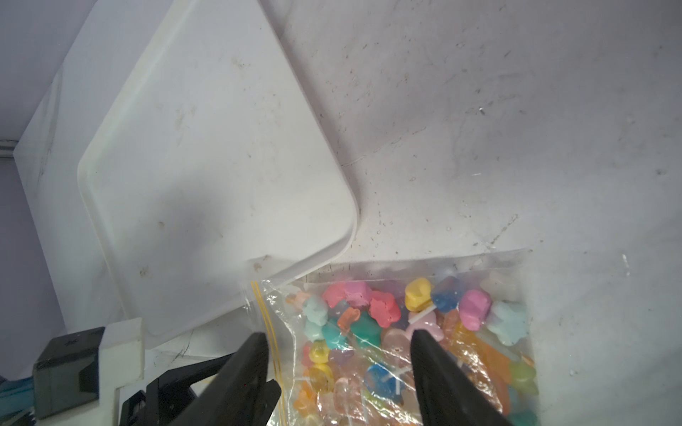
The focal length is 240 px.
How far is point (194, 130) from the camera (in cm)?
25.3
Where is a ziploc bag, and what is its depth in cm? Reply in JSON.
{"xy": [351, 320], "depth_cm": 18.6}
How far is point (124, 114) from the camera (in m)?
0.30
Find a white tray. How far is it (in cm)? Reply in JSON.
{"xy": [216, 192], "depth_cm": 24.9}
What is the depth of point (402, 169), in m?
0.17
